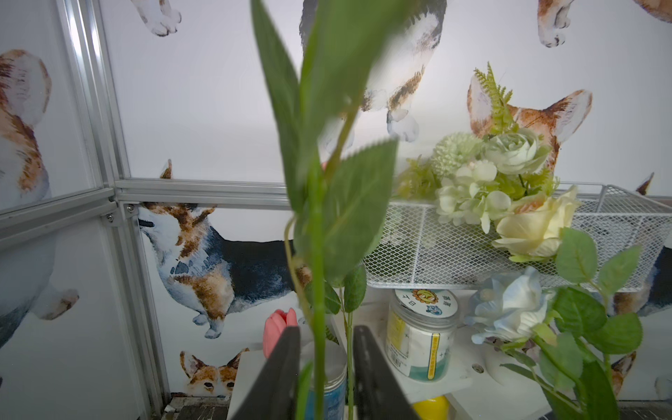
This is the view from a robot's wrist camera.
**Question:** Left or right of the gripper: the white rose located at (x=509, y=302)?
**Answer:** right

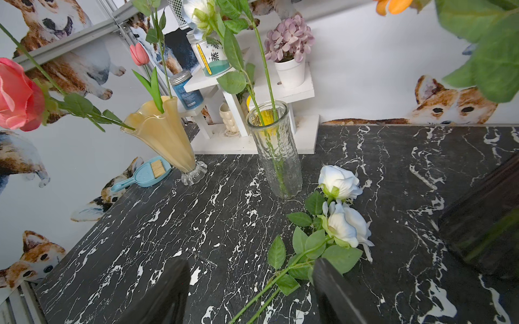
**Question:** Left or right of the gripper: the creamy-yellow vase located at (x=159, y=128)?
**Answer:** left

